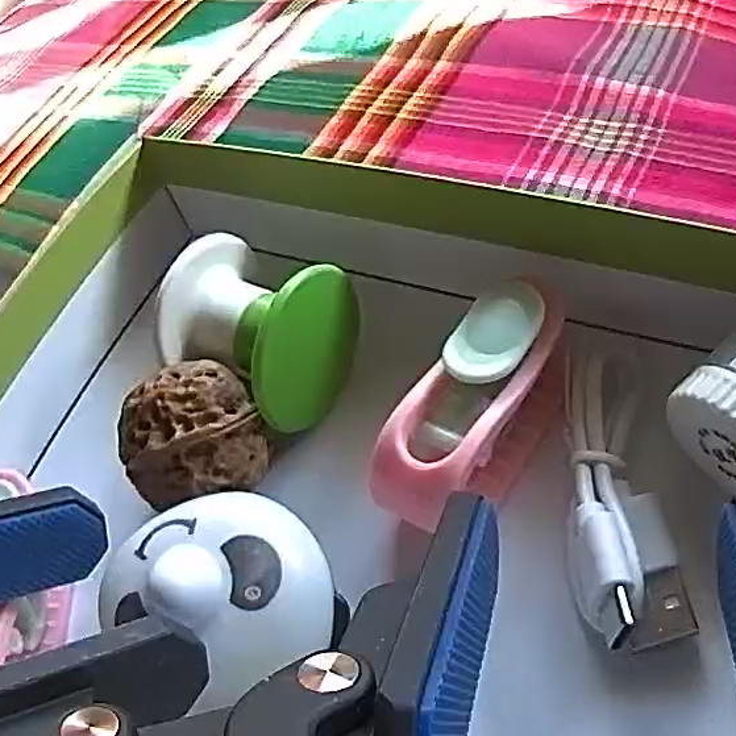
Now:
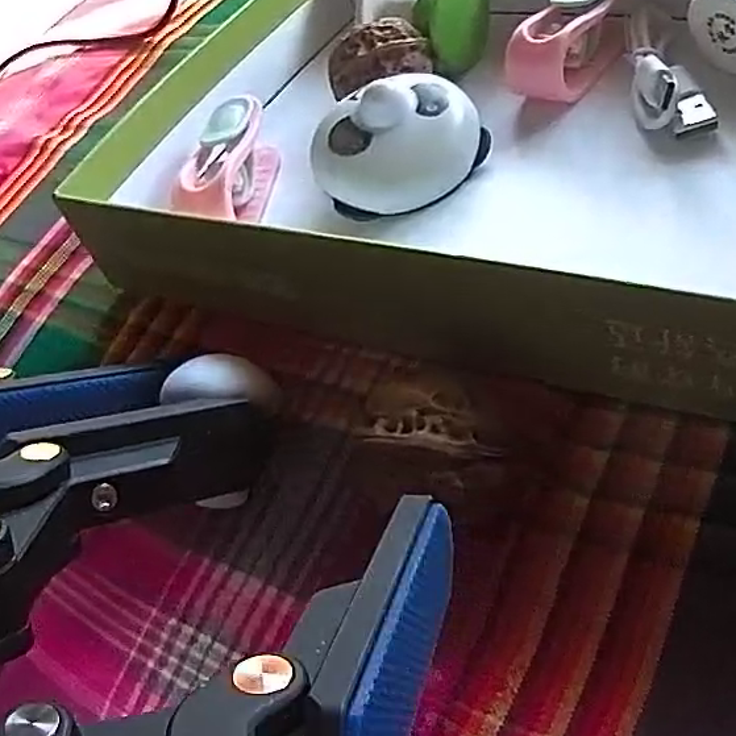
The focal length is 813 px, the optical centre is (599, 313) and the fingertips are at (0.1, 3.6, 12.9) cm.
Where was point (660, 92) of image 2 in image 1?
[612, 611]
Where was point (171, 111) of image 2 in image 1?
out of view
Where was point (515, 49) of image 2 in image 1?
[383, 463]
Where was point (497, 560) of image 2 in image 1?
out of view
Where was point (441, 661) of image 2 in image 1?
out of view
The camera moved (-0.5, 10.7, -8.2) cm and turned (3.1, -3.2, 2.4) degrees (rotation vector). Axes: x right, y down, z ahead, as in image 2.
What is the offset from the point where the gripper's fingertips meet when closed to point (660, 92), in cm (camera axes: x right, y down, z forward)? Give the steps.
In image 1: (612, 611)
Lens distortion: small
With the camera's turn undone = (612, 611) rotated by (-3.1, 3.2, -2.4) degrees = (672, 661)
Shift in y = 661 − 92 = 569 px
Pixels from centre = 661 − 313 = 348 px
Depth = (focal length × move down − pixels from centre × move ahead) / shift = (813 × 10.7 − 348 × (-8.2)) / 569 = (8699.1 − (-2853.6)) / 569 = 11552.7 / 569 = 20.3 cm
Right of the camera ≈ 1.6 cm
Down from the camera ≈ -5.7 cm
Offset = (right, down, depth) − fingertips = (1.6, -5.7, 20.3) − (0.1, 3.6, 12.9) = (1.5, -9.3, 7.4) cm
Between the fingers? no
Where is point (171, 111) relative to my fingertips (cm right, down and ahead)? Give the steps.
In image 1: out of view, so can't triangulate
Estimated depth ≈ 20.9 cm
Right of the camera ≈ -12.5 cm
Down from the camera ≈ -5.9 cm
Offset = (right, down, depth) − fingertips = (-12.5, -5.9, 20.9) − (0.1, 3.6, 12.9) = (-12.6, -9.5, 8.0) cm
Between the fingers? no
